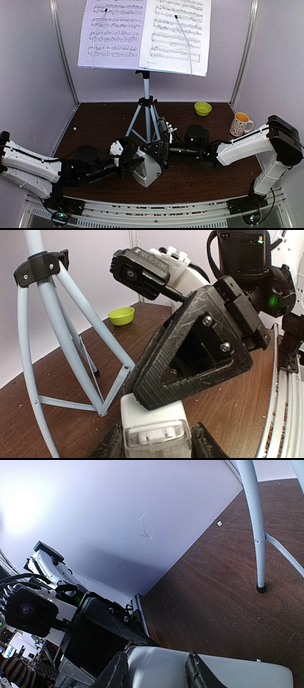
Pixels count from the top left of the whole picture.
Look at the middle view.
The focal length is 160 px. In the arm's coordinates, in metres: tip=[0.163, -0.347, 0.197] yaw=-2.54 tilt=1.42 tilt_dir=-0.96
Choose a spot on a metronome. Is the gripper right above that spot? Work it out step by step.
Metronome: at (154, 413)
Where the gripper would land: (157, 431)
Error right in the picture ~ 0.000 m
Error up in the picture ~ 0.001 m
Picture right, in the arm's axes = (cos(yaw), sin(yaw)) = (cos(-2.54), sin(-2.54)) = (-0.824, -0.566)
Picture up, in the arm's axes = (-sin(yaw), cos(yaw)) = (0.566, -0.824)
Move = error right * picture right + error up * picture up = 0.000 * (-0.824, -0.566) + 0.001 * (0.566, -0.824) = (0.001, -0.001) m
New position = tip + move = (0.163, -0.347) + (0.001, -0.001) = (0.164, -0.348) m
Length of the move = sqrt(0.001**2 + (-0.001)**2) = 0.001 m
Lined up (within 0.02 m)? 0.001 < 0.02, so yes
